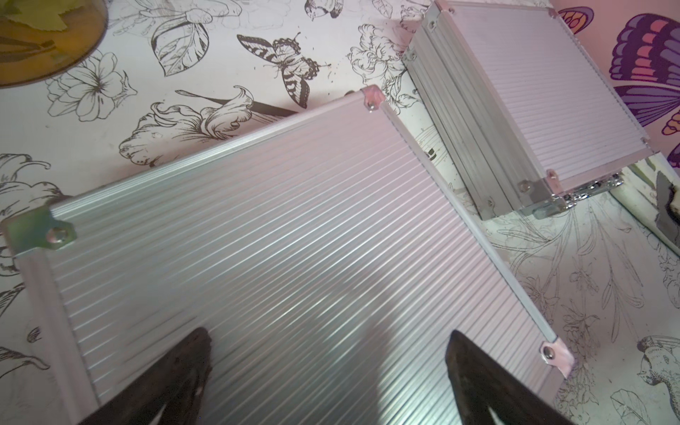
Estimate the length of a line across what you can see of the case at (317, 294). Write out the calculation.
True size ~ 20.8 cm
Opposite edges: (61, 389), (482, 234)
Size in pixels = sqrt((482 - 61)**2 + (389 - 234)**2) = 449 px
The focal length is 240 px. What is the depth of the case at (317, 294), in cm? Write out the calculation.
Depth = focal length * true size / size in pixels = 240 * 20.8 / 449 = 11.1 cm
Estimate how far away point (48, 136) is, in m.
0.162
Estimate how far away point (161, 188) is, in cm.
11.4
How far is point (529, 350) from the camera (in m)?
0.133
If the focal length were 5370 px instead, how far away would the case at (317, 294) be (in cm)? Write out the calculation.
Depth = focal length * true size / size in pixels = 5370 * 20.8 / 449 = 248.8 cm
